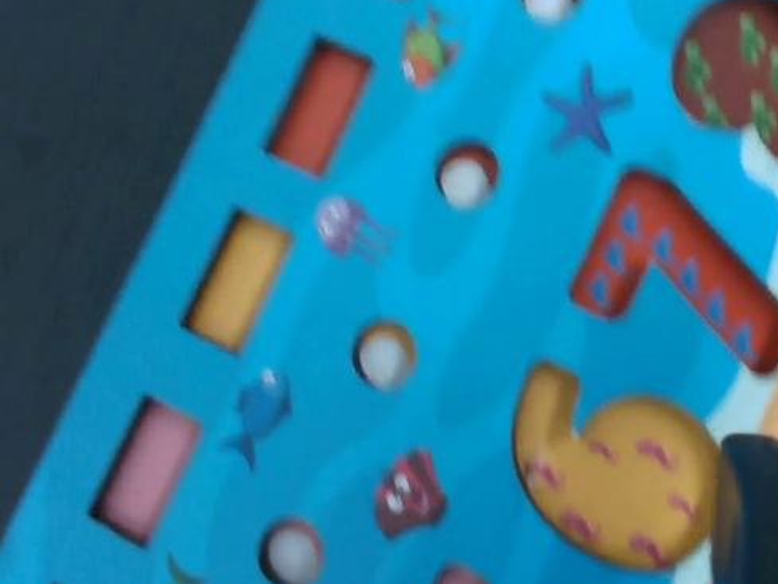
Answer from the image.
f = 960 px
Not the length, the width: how wide is the yellow block seen at (252,250)? Reply in plain English. The breadth of the yellow block seen at (252,250) is about 0.5 inches.
Give the true size of the yellow block seen at (252,250) along its longest axis. Reply in plain English. Judging from the image, the yellow block seen at (252,250) is about 1.0 inches long.
the depth at the yellow block seen at (252,250)? Reply in plain English. The distance from the camera to the yellow block seen at (252,250) comes out to 7.4 inches.
